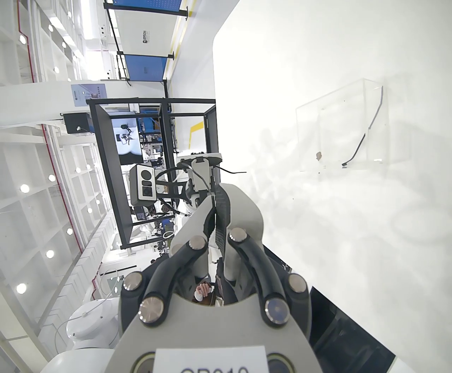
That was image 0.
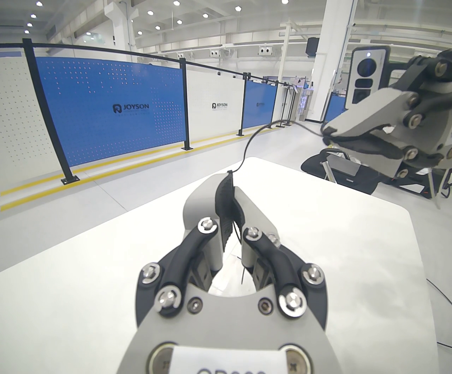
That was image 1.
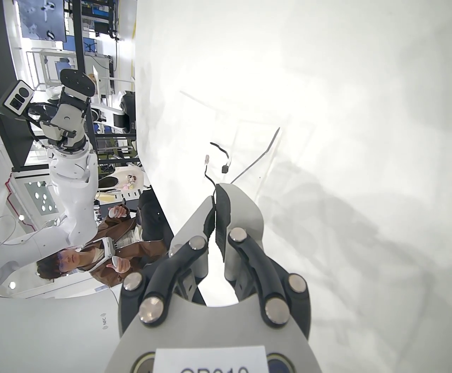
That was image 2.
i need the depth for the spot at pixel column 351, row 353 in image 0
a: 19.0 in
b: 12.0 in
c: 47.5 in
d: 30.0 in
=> a: 19.0 in
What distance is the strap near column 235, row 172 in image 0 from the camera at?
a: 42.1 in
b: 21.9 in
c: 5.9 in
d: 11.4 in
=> b: 21.9 in
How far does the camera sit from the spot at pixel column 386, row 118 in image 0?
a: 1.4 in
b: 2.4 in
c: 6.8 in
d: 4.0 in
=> c: 6.8 in
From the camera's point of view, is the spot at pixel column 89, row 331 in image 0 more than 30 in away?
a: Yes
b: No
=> b: No
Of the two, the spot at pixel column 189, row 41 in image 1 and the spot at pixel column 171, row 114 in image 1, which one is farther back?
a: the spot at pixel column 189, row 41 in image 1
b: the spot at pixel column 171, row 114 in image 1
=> a: the spot at pixel column 189, row 41 in image 1
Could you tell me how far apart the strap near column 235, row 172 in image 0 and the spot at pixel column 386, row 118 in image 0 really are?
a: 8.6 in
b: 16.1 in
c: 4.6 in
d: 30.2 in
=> b: 16.1 in
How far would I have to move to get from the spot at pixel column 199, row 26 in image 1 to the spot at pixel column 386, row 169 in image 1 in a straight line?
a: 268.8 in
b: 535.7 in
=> a: 268.8 in
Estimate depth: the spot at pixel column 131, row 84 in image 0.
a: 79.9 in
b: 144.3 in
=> b: 144.3 in
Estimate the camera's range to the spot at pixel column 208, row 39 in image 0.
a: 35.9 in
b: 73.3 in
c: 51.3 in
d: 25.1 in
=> b: 73.3 in
